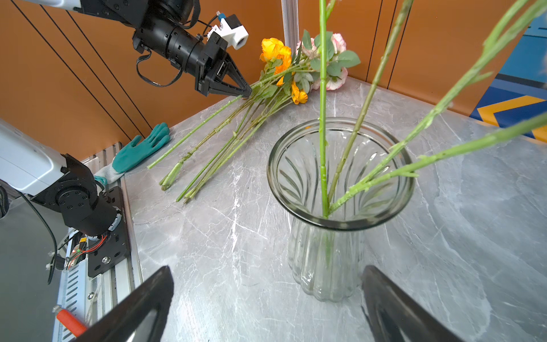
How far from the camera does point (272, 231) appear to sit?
34.4cm

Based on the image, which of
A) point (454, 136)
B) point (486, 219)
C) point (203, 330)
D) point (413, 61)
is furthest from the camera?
point (413, 61)

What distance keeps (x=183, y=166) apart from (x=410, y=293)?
19.64 inches

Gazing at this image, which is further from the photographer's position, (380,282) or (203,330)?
(203,330)

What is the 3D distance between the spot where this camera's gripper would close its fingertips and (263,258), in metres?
0.240

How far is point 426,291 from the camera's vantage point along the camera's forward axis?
0.832ft

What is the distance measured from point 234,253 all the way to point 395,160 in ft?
0.928

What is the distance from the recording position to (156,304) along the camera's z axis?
82mm

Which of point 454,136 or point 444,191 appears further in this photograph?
point 454,136

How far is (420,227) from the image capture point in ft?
1.003

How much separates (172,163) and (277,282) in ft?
1.268

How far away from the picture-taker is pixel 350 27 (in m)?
0.586

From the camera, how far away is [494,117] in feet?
1.404

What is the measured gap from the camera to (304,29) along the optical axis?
2.398 feet

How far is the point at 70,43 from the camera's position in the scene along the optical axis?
1.528ft

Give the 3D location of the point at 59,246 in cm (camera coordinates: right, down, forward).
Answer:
(-43.5, 15.5, 40.0)

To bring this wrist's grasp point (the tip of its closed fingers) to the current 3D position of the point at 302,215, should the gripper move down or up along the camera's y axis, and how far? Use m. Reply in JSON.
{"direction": "up", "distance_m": 0.023}

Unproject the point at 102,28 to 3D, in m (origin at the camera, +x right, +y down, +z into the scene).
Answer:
(-0.416, -0.324, 0.481)

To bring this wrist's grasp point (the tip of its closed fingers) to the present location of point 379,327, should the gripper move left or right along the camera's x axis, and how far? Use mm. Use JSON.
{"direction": "right", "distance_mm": 47}

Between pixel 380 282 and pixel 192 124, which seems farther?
pixel 192 124

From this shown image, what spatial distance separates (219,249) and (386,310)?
30.4 centimetres

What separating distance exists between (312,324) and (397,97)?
0.545m

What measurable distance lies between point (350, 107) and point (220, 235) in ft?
1.492

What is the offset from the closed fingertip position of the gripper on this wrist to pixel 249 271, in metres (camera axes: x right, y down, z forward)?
(-0.029, 0.106, 0.213)

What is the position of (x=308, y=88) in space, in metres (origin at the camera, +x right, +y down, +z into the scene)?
(0.112, -0.199, 0.521)

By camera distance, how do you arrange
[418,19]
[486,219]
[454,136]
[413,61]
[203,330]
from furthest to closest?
[413,61] > [418,19] > [454,136] > [486,219] > [203,330]

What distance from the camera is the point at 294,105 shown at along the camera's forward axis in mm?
582
